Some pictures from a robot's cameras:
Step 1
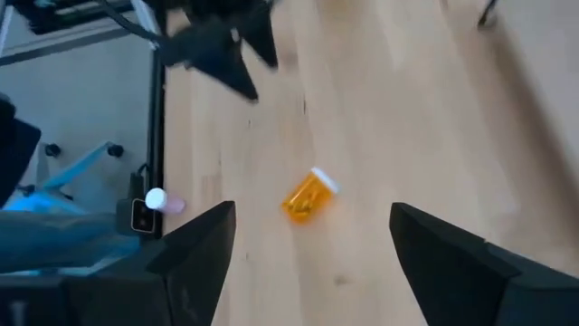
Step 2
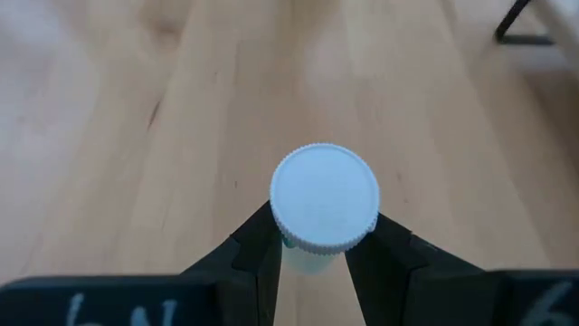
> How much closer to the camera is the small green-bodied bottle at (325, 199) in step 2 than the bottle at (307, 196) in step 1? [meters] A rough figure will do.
0.32 meters
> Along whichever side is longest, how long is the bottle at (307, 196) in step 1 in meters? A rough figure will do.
0.08 meters
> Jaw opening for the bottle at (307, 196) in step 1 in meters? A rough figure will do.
0.05 meters
